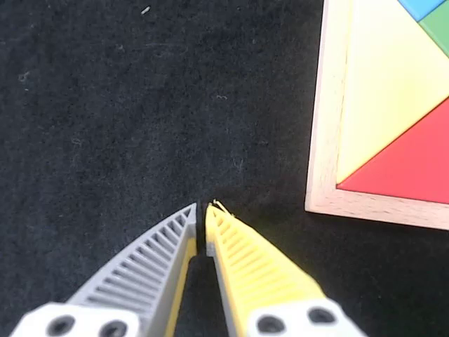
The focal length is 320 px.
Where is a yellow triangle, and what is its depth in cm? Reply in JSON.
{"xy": [396, 68], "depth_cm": 13.6}
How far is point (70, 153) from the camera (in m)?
0.14
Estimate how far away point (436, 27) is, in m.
0.14
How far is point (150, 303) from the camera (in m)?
0.08
